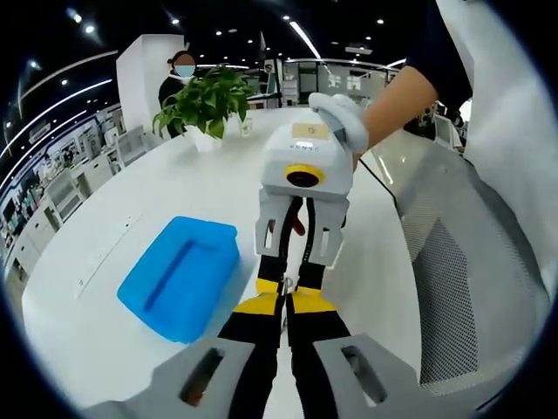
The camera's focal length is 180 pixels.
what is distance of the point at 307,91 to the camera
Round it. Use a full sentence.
In camera coordinates, the point at 307,91 has a depth of 192 in.
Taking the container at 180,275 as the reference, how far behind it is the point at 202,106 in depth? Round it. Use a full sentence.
The range offset of the point at 202,106 beyond the container at 180,275 is 10 in.
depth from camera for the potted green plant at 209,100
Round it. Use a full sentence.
The distance from the camera to the potted green plant at 209,100 comes out to 18 in.
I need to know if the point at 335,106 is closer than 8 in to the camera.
yes
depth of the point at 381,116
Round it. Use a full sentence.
The camera sees the point at 381,116 at a depth of 7 in.
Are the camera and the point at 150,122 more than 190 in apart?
no
